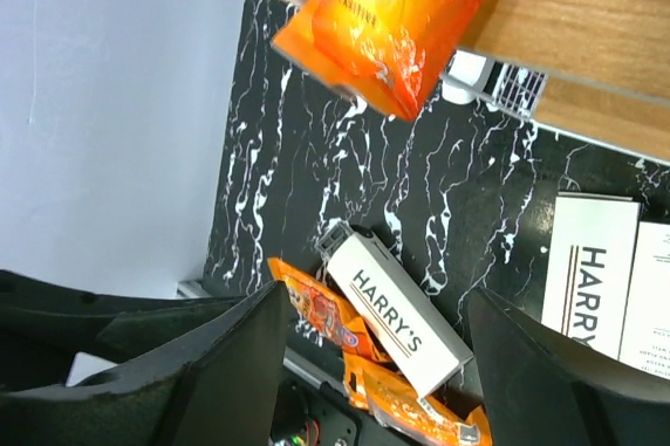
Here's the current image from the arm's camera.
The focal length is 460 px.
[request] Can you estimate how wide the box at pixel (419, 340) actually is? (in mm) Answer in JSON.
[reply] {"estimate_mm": 60}
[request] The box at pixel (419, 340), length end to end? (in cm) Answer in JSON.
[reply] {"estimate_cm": 18.9}
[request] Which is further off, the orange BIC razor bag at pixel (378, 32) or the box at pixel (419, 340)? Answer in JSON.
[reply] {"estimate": "box"}
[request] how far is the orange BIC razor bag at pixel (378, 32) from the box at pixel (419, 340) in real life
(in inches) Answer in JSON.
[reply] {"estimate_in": 12.7}
